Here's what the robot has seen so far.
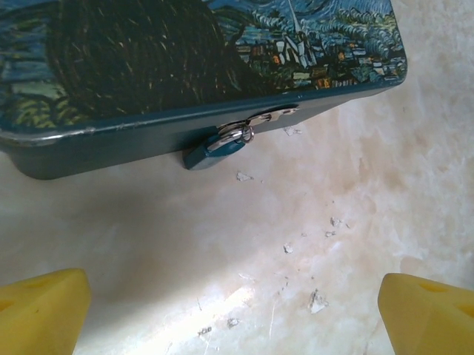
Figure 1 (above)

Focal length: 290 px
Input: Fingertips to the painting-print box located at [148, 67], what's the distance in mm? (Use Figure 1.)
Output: 70 mm
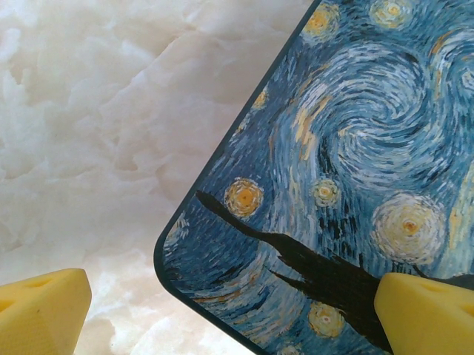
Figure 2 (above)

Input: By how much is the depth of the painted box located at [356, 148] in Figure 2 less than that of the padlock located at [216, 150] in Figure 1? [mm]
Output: 35 mm
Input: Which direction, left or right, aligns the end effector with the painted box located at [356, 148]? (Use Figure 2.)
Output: Right
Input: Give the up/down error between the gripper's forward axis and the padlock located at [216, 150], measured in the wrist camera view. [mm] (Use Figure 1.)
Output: Up by 26 mm
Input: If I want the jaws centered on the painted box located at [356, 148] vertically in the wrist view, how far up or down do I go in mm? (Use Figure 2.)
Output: Up by 39 mm
